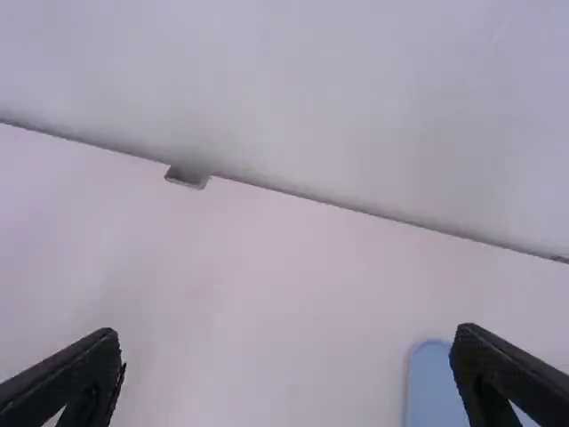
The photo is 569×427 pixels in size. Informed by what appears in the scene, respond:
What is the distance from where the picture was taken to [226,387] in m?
0.380

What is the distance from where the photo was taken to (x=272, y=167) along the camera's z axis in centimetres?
52.4

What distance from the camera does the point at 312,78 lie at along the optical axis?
1.272 feet

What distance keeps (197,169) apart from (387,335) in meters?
0.365

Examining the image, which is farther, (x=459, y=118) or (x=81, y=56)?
(x=81, y=56)

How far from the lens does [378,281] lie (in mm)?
462

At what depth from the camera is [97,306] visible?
41.8 cm

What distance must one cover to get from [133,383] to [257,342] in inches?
5.51

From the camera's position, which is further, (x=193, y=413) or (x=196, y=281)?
(x=196, y=281)

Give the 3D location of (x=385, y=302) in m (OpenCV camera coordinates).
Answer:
(0.128, 0.108, 0.447)

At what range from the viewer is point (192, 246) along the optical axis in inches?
18.52

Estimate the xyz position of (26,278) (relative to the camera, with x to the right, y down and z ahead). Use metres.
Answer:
(-0.323, 0.076, 0.429)

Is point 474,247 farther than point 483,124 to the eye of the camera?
Yes

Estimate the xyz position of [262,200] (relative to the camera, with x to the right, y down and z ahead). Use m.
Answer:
(-0.034, -0.025, 0.521)

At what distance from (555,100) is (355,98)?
19.6cm

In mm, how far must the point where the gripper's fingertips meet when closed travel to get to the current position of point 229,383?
329

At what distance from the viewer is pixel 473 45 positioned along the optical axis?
319 millimetres

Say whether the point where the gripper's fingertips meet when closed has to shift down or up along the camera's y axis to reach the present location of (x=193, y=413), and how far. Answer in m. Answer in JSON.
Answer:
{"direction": "down", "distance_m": 0.171}

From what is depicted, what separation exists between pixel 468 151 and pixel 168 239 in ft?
1.305

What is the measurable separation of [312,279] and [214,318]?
0.133 meters

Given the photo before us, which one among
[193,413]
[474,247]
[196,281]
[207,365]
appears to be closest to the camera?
[193,413]

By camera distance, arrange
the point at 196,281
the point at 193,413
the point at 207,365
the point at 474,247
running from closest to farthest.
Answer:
the point at 193,413 → the point at 207,365 → the point at 196,281 → the point at 474,247

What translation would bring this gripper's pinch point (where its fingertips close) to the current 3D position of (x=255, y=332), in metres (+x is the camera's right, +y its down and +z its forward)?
(-0.036, 0.102, 0.320)

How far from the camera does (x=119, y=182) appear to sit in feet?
1.703

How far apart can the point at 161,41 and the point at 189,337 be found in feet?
1.129

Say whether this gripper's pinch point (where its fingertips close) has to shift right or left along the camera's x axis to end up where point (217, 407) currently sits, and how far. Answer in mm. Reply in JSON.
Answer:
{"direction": "left", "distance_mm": 73}

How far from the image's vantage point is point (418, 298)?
45.3 cm
